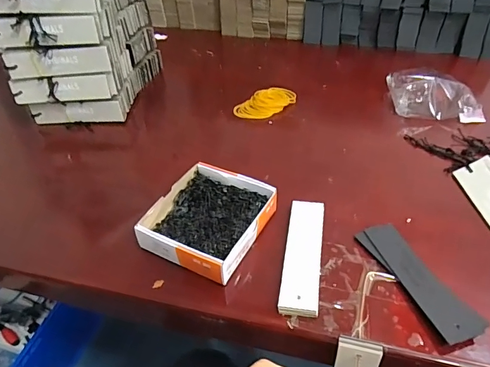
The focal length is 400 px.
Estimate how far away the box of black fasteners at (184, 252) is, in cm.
39.4
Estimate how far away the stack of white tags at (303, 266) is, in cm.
37.5
